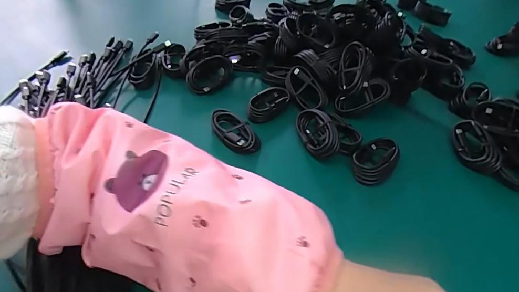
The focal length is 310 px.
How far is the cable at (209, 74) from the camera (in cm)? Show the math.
Edge pixels: (187, 86), (232, 64)
Physical size: about 7.5 cm
Size in the image = sqrt((232 - 187)^2 + (86 - 64)^2) = 50 px
Depth = focal length * physical size / size in the image = 310 * 7.5 / 50 = 46.5 cm
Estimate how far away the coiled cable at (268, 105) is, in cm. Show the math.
Edge pixels: (247, 118), (288, 92)
Physical size: about 6.9 cm
Size in the image = sqrt((288 - 247)^2 + (118 - 92)^2) = 49 px
Depth = focal length * physical size / size in the image = 310 * 6.9 / 49 = 43.7 cm
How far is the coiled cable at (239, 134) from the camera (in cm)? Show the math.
Edge pixels: (211, 116), (260, 148)
Physical size: about 7.6 cm
Size in the image = sqrt((260 - 211)^2 + (148 - 116)^2) = 59 px
Depth = focal length * physical size / size in the image = 310 * 7.6 / 59 = 39.9 cm
